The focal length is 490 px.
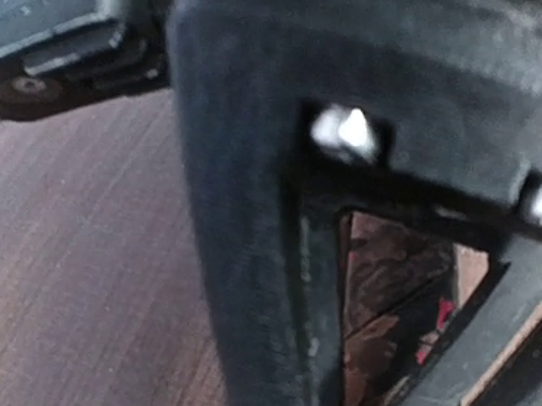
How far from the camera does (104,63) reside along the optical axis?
0.271 ft

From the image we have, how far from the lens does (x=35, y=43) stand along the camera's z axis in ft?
0.253

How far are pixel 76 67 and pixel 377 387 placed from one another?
0.331ft

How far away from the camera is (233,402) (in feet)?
0.176

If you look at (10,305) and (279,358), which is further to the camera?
(10,305)

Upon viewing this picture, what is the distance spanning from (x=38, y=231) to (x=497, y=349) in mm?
178

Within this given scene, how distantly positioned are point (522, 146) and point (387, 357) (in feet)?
0.314

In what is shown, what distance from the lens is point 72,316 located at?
16.2cm

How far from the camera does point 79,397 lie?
14.2cm

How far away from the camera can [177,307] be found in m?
0.159

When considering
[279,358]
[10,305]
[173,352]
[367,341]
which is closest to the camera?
[279,358]

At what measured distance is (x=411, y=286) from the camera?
138mm

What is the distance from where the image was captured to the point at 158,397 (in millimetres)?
139

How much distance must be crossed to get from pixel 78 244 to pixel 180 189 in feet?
0.152

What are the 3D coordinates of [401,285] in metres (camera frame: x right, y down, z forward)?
(0.038, 0.024, 0.138)

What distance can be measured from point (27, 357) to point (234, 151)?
14.8 centimetres

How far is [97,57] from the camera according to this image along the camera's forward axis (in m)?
0.080

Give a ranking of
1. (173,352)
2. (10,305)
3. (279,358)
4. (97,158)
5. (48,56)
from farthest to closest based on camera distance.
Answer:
(97,158)
(10,305)
(173,352)
(48,56)
(279,358)

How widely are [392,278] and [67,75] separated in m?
0.103

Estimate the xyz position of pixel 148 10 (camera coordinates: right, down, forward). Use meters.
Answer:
(-0.022, -0.034, 0.082)

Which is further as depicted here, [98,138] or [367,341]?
[98,138]

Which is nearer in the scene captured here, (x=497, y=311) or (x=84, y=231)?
(x=497, y=311)

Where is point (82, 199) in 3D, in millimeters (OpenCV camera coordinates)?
(-80, -3, 200)
